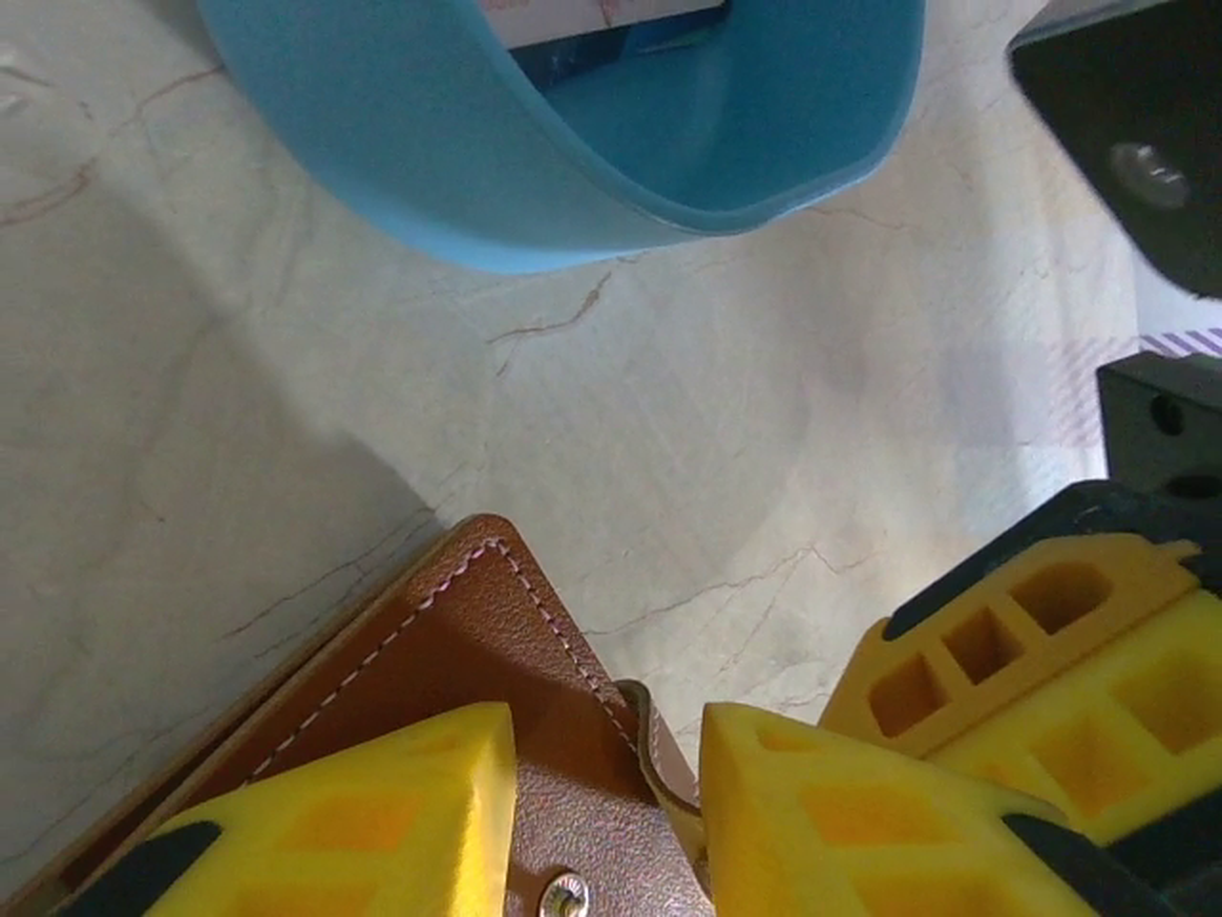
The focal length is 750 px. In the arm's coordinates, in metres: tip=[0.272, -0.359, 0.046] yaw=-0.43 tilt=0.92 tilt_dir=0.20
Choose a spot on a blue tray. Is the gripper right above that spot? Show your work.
Blue tray: pixel (573, 172)
Where the gripper would land: (537, 723)
Error right in the picture ≈ -0.023 m (as if seen from straight overhead; perspective puts the point's pixel right of the landing spot)
Error up in the picture ≈ 0.059 m
Picture right, in the arm's axes = (cos(yaw), sin(yaw)) = (cos(-0.43), sin(-0.43)) = (0.909, -0.417)
Picture up, in the arm's axes = (-sin(yaw), cos(yaw)) = (0.417, 0.909)
Move = error right × picture right + error up × picture up = -0.023 × (0.909, -0.417) + 0.059 × (0.417, 0.909) = (0.004, 0.063) m
Target = tip + move = (0.272, -0.359) + (0.004, 0.063) = (0.276, -0.296) m
Length of the move = √(0.004² + 0.063²) = 0.063 m
Lined up (within 0.02 m)? 0.063 ≥ 0.02, so no
